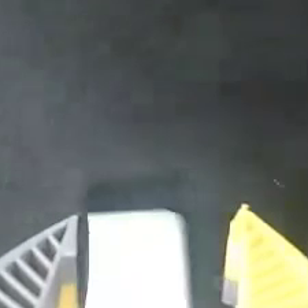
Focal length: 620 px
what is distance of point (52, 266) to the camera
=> Approx. 11.5 cm.
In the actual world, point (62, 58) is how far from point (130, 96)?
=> Approx. 2.2 cm.
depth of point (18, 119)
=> Approx. 17.7 cm.
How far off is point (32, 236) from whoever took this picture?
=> Approx. 17.7 cm.
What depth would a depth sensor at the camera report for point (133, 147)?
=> Approx. 17.6 cm.
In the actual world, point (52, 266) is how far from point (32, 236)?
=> Approx. 6.5 cm.
